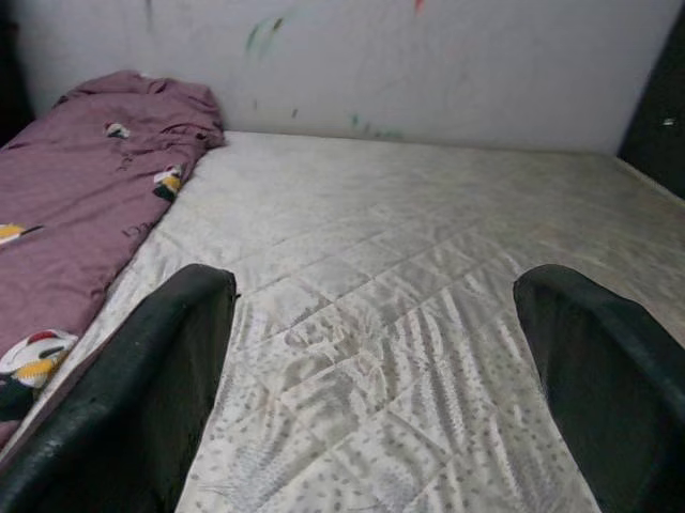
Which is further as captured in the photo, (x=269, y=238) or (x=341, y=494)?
(x=269, y=238)

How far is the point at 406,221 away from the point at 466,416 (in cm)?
46.9

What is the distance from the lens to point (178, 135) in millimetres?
1104

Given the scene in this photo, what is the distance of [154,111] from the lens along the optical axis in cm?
113.6

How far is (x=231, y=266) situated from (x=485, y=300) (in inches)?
16.72

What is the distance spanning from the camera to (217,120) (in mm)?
1230

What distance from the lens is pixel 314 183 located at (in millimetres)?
1034

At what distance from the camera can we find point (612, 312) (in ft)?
0.245

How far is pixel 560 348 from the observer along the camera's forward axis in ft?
0.282

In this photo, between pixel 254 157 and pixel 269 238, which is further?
pixel 254 157

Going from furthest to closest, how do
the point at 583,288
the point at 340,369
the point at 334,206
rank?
the point at 334,206, the point at 340,369, the point at 583,288

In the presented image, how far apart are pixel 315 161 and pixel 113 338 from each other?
3.650 feet

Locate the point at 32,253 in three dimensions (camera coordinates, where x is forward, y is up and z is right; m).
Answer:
(0.701, -0.004, -0.507)

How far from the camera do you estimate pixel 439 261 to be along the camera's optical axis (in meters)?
0.794

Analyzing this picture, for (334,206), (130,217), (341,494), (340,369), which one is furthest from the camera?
(334,206)

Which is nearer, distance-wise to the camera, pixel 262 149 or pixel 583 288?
pixel 583 288

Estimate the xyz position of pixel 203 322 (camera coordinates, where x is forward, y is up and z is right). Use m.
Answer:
(0.081, -0.013, -0.026)

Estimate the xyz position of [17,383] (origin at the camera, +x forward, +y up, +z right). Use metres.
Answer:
(0.496, -0.151, -0.375)

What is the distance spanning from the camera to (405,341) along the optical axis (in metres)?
0.616

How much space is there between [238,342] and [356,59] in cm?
93.6

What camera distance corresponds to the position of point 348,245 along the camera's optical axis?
32.21 inches

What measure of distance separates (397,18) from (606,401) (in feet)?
4.210

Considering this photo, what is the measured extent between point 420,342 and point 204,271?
55.7cm
